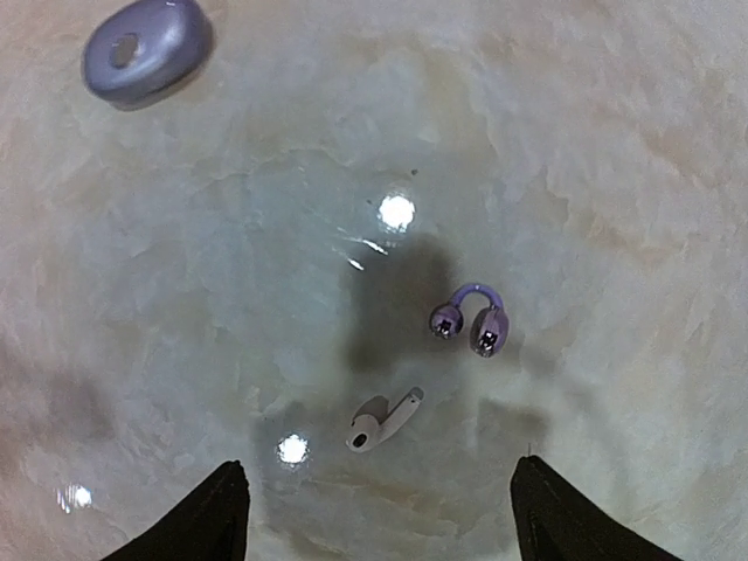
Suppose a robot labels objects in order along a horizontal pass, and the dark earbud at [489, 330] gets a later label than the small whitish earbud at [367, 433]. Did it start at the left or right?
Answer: left
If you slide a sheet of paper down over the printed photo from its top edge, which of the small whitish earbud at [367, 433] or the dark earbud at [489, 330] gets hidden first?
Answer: the dark earbud
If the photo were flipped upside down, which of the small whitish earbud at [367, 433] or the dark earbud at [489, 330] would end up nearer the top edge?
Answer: the small whitish earbud
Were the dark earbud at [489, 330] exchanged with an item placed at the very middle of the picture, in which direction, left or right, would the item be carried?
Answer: right
